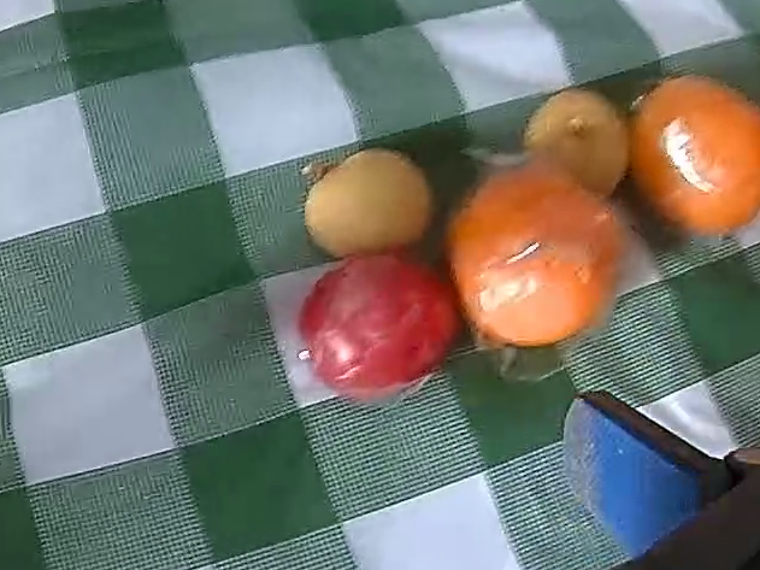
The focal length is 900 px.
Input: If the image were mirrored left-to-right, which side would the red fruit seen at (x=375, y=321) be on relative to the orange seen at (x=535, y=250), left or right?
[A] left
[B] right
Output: B
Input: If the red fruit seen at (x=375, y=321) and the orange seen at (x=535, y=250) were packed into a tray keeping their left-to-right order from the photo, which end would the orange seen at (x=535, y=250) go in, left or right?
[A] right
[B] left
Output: A
